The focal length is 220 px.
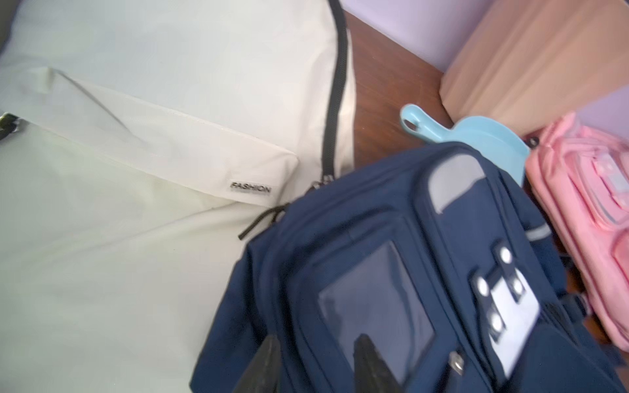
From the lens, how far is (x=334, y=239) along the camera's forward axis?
5.50 inches

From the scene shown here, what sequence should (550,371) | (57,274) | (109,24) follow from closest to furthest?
1. (57,274)
2. (550,371)
3. (109,24)

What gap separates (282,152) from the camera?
8.86 inches

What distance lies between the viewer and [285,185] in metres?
0.214

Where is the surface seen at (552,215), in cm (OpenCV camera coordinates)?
(34.4, 1.8, 31.6)

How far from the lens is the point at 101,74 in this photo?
0.665 ft

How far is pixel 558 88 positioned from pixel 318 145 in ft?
0.960

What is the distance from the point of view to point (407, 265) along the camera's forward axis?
15.7cm

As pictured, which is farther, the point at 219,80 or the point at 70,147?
the point at 219,80

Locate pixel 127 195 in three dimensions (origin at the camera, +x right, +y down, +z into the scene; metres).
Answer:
(-0.154, -0.005, 0.181)

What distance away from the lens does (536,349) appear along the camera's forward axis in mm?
187

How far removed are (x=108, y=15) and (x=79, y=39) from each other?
0.038 meters

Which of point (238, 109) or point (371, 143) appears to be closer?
point (238, 109)

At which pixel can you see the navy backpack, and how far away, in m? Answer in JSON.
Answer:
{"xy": [374, 238], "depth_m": 0.149}

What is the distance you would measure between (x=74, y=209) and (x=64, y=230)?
16 millimetres

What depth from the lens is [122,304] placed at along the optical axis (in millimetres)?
157

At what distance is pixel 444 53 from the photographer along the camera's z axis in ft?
1.331

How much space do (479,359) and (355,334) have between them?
4.49 inches
